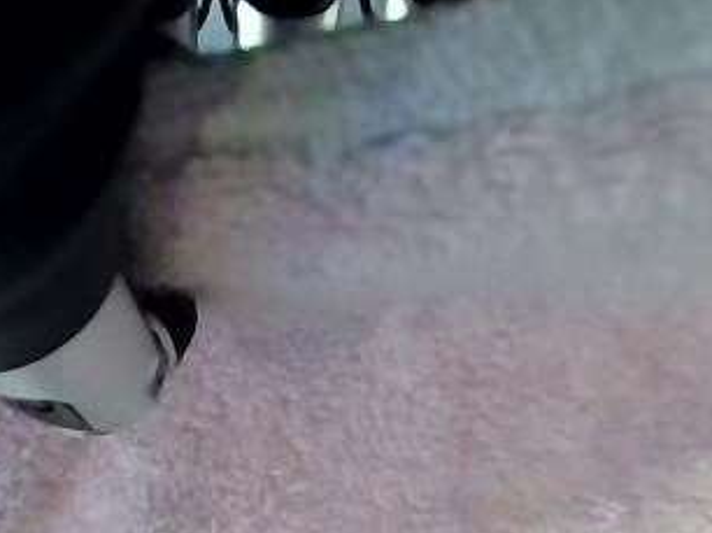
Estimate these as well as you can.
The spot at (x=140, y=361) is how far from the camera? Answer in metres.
Maybe 0.099 metres.
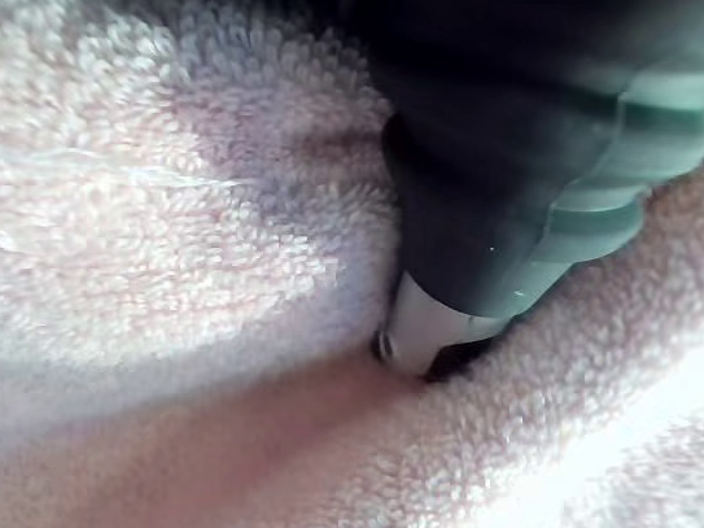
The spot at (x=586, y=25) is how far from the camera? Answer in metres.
Maybe 0.058 metres.
